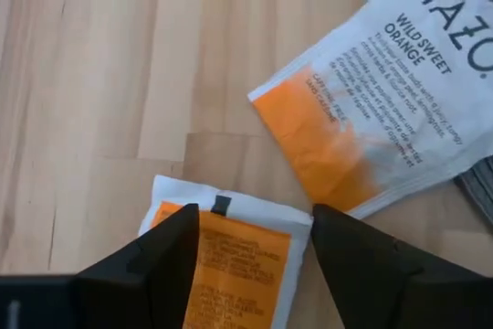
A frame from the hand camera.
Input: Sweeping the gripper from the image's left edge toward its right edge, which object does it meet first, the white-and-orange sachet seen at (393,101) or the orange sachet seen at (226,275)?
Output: the orange sachet
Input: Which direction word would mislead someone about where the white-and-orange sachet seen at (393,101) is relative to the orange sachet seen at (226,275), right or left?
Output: left
